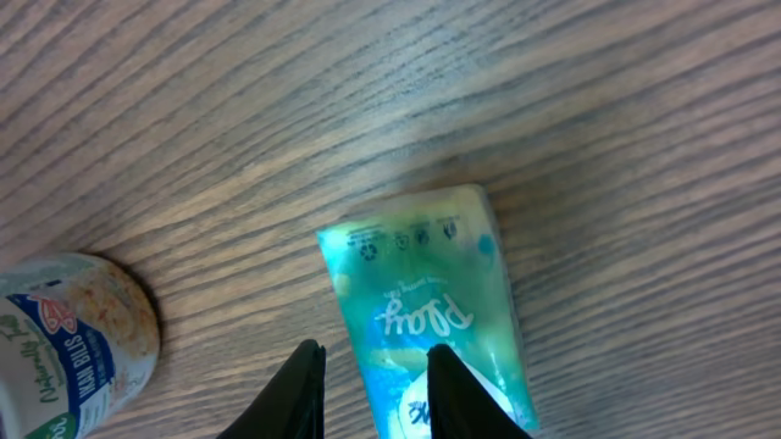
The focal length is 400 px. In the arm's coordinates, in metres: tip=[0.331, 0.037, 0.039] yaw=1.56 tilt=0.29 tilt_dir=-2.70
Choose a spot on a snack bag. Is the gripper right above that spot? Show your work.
Snack bag: pixel (413, 256)
Going straight down, the gripper lands at: (392, 340)
Gap right in the picture ~ 0.005 m
Gap up in the picture ~ 0.023 m
Picture right, in the arm's axes = (cos(yaw), sin(yaw)) = (cos(1.56), sin(1.56)) = (0.011, 1.000)
Picture up, in the arm's axes = (-sin(yaw), cos(yaw)) = (-1.000, 0.011)
Move = gap right * picture right + gap up * picture up = 0.005 * (0.011, 1.000) + 0.023 * (-1.000, 0.011) = (-0.023, 0.005) m
Target = tip + move = (0.331, 0.037) + (-0.023, 0.005) = (0.308, 0.042) m
Distance to move = sqrt((-0.023)**2 + 0.005**2) = 0.024 m
Lined up (within 0.02 m)? 0.024 >= 0.02, so no
